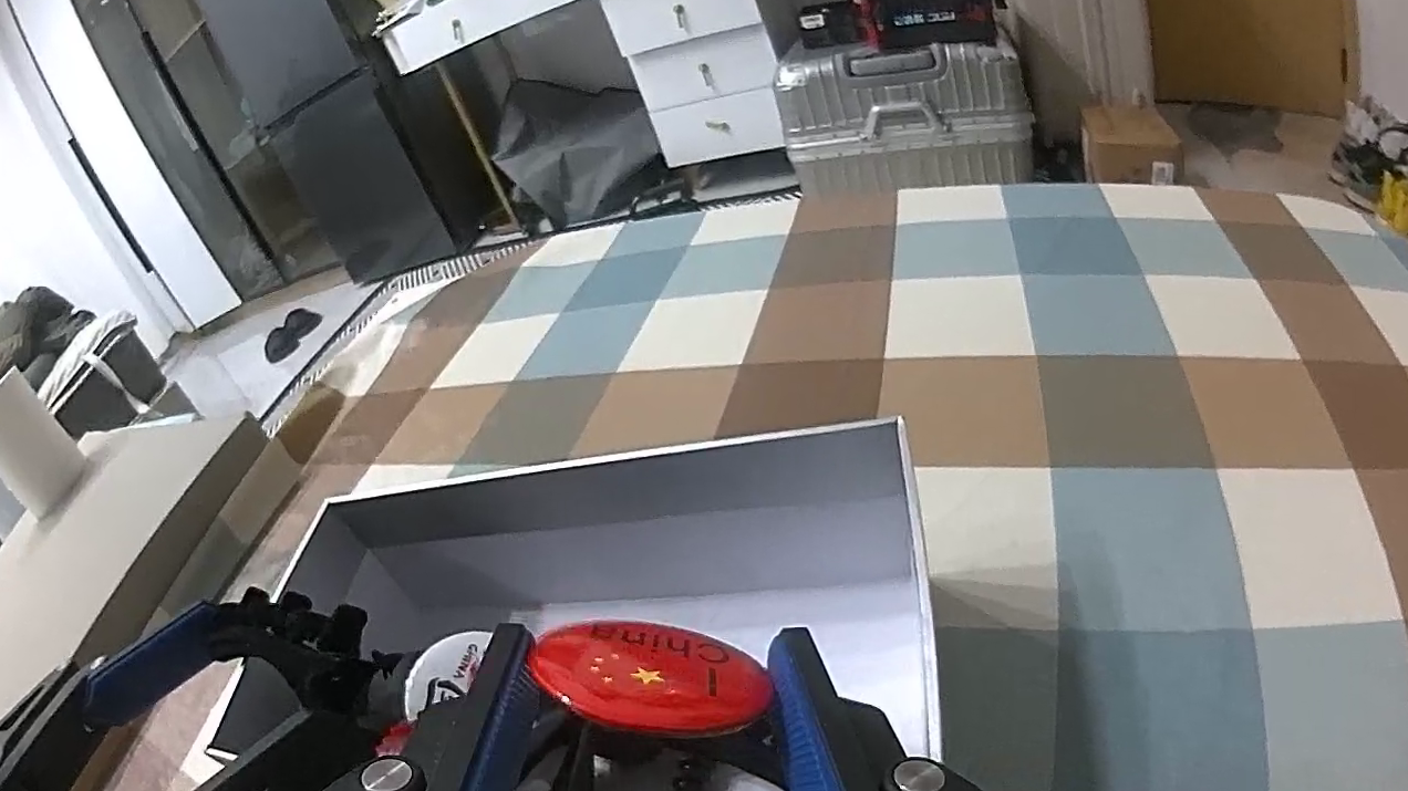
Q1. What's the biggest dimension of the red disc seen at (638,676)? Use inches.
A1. 1.6 inches

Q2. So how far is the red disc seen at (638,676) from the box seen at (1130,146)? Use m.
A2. 1.256 meters

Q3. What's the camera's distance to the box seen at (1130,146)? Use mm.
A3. 861 millimeters

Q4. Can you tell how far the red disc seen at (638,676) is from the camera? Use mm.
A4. 106 millimeters

